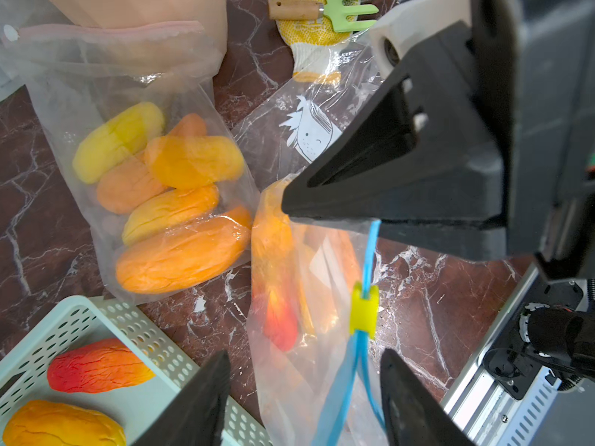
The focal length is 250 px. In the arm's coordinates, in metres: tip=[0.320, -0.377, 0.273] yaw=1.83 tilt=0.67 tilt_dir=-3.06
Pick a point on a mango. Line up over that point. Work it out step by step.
Mango: at (125, 134)
Going straight down, the gripper lands at: (277, 296)
Offset right in the image ~ -0.189 m
Offset up in the image ~ 0.185 m
Image right, in the arm's axes = (cos(yaw), sin(yaw)) = (cos(1.83), sin(1.83)) = (-0.256, 0.967)
Image up, in the arm's axes = (-sin(yaw), cos(yaw)) = (-0.967, -0.256)
Move = offset right * image right + offset up * image up = -0.189 * (-0.256, 0.967) + 0.185 * (-0.967, -0.256) = (-0.131, -0.230) m
Target = tip + move = (0.320, -0.377) + (-0.131, -0.230) = (0.189, -0.607) m
Distance to move = sqrt((-0.131)**2 + (-0.230)**2) = 0.265 m
Already lined up (within 0.02 m)? 0.265 >= 0.02, so no
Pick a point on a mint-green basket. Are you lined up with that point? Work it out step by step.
Mint-green basket: at (83, 320)
Going straight down, the gripper lands at: (277, 296)
Offset right in the image ~ -0.216 m
Offset up in the image ~ -0.018 m
Image right, in the arm's axes = (cos(yaw), sin(yaw)) = (cos(1.83), sin(1.83)) = (-0.256, 0.967)
Image up, in the arm's axes = (-sin(yaw), cos(yaw)) = (-0.967, -0.256)
Move = offset right * image right + offset up * image up = -0.216 * (-0.256, 0.967) + (-0.018) * (-0.967, -0.256) = (0.073, -0.204) m
Target = tip + move = (0.320, -0.377) + (0.073, -0.204) = (0.393, -0.581) m
Distance to move = sqrt(0.073**2 + (-0.204)**2) = 0.217 m
Lined up (within 0.02 m)? 0.217 >= 0.02, so no
